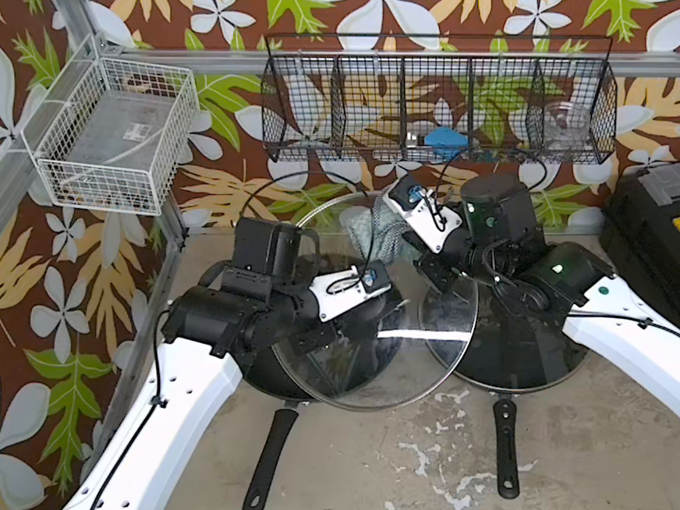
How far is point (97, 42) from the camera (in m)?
0.908
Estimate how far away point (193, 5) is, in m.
0.894
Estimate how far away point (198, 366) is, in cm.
47.9
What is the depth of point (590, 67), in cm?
93.5
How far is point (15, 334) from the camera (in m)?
0.769
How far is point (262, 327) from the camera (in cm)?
52.4
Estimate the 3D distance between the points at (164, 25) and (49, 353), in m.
0.542
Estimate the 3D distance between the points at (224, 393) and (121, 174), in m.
0.441
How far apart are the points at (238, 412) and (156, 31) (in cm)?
64.1
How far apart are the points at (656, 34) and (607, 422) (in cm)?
64.0
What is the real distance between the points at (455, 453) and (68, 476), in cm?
60.5
